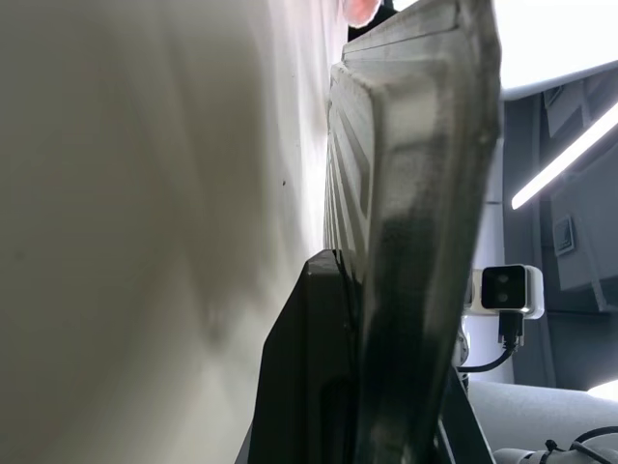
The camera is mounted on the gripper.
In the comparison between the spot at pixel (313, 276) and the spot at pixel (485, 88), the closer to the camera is the spot at pixel (485, 88).
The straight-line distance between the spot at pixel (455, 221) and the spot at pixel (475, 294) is 318 millimeters.
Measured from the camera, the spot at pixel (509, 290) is 337 millimeters away.
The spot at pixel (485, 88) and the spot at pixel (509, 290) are 340 millimeters apart.
